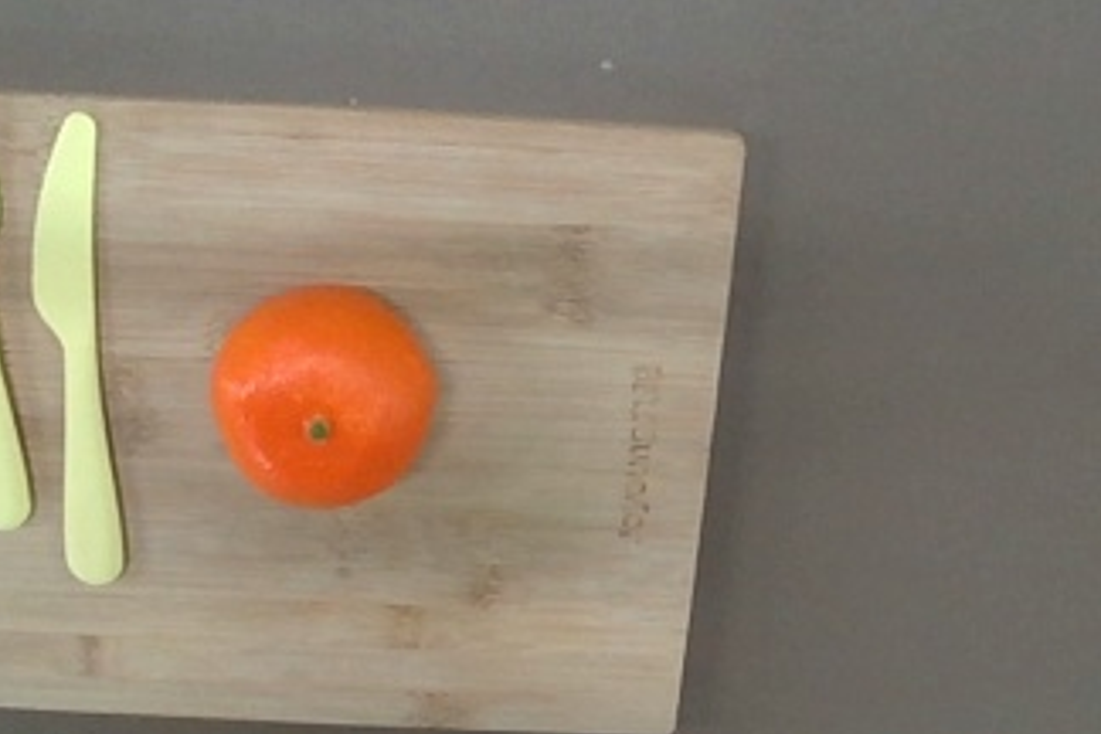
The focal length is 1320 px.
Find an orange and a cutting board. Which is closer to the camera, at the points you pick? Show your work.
Orange: pixel (324, 372), depth ~ 42.5 cm
Cutting board: pixel (504, 592), depth ~ 50.7 cm
Comparison: 42.5 < 50.7
Closer to the camera: orange
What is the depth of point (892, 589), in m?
0.519
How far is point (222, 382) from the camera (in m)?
0.434
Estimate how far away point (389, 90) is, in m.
0.459
